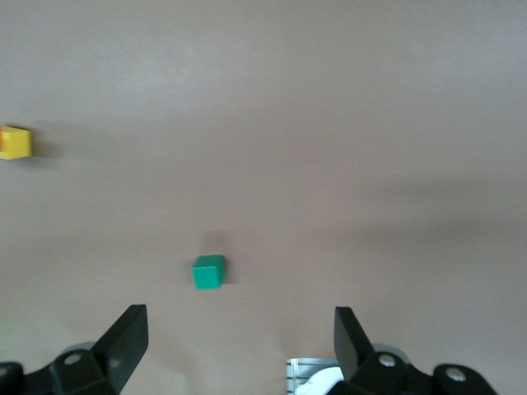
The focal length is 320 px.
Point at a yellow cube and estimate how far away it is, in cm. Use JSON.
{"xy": [15, 142], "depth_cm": 57.6}
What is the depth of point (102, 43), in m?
0.549
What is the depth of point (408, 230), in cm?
60.2
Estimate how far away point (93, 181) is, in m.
0.624
